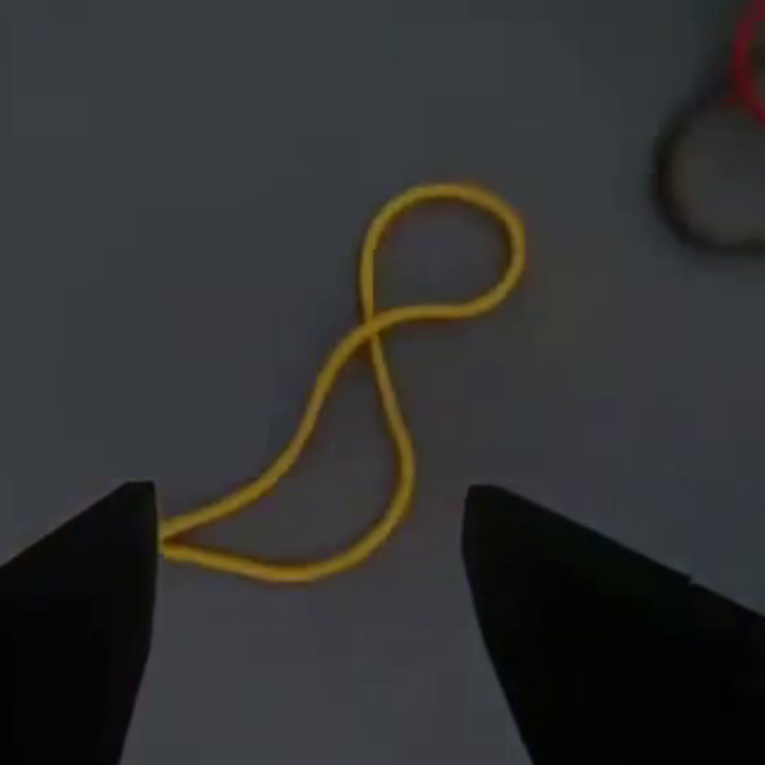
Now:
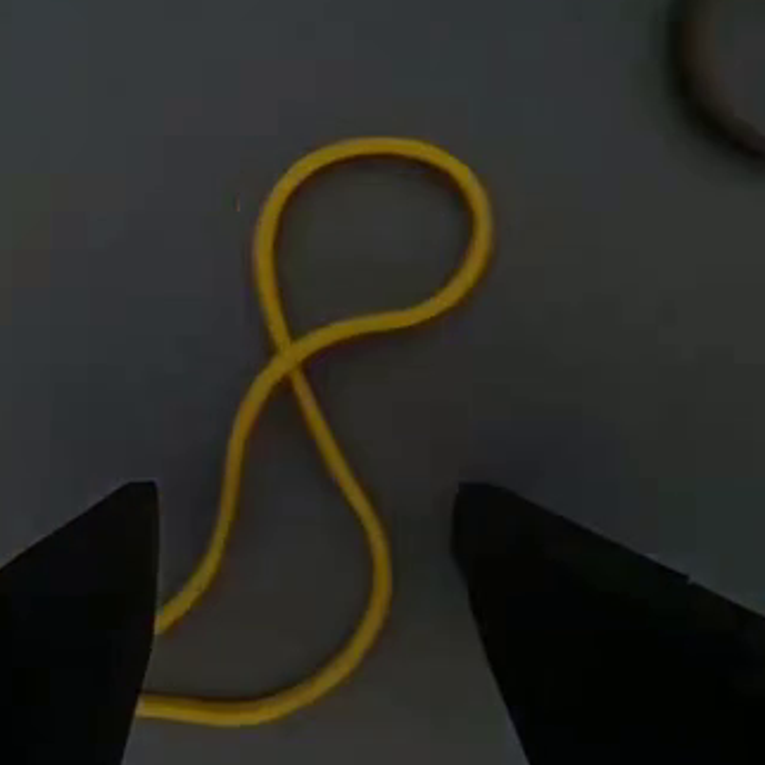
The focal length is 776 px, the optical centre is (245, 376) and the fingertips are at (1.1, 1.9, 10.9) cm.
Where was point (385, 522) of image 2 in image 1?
[415, 449]
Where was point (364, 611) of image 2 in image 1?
[388, 509]
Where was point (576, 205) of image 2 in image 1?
[579, 254]
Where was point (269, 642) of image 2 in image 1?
[317, 523]
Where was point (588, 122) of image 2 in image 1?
[596, 203]
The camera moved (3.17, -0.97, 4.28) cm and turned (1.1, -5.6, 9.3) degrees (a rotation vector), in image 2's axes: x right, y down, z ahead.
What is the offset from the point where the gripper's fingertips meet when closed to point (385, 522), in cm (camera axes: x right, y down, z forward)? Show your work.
Match in image 1: (415, 449)
Lens distortion: small
Corrected for the turn = (415, 449) rotated by (-1.1, 5.6, -9.3) degrees = (508, 431)
Disparity in x = 508 − 385 = 123 px
Pixels from centre = 508 − 245 = 263 px
Depth = (focal length × move right − pixels from centre × move ahead) ÷ disparity = (776 × 3.17 − 263 × 4.28) ÷ 123 = (2459.92 − 1125.64) ÷ 123 = 1334.28 ÷ 123 = 10.8 cm
Right of the camera = (x − centre x) × depth ÷ focal length = (385 − 245) × 10.8 ÷ 776 = 1.9 cm
Down from the camera = (y − centre y) × depth ÷ focal length = (522 − 376) × 10.8 ÷ 776 = 2.0 cm
Offset = (right, down, depth) − fingertips = (1.9, 2.0, 10.8) − (1.1, 1.9, 10.9) = (0.8, 0.1, -0.1) cm
Between the fingers? yes
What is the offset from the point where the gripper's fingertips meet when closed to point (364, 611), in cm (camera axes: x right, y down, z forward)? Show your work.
Match in image 1: (388, 509)
Lens distortion: small
Corrected for the turn = (388, 509) rotated by (-1.1, 5.6, -9.3) degrees = (490, 496)
Disparity in x = 490 − 364 = 126 px
Pixels from centre = 490 − 245 = 245 px
Depth = (focal length × move right − pixels from centre × move ahead) ÷ disparity = (776 × 3.17 − 245 × 4.28) ÷ 126 = (2459.92 − 1048.6) ÷ 126 = 1411.32 ÷ 126 = 11.2 cm
Right of the camera = (x − centre x) × depth ÷ focal length = (364 − 245) × 11.2 ÷ 776 = 1.7 cm
Down from the camera = (y − centre y) × depth ÷ focal length = (611 − 376) × 11.2 ÷ 776 = 3.4 cm
Offset = (right, down, depth) − fingertips = (1.7, 3.4, 11.2) − (1.1, 1.9, 10.9) = (0.6, 1.5, 0.3) cm
Between the fingers? maybe
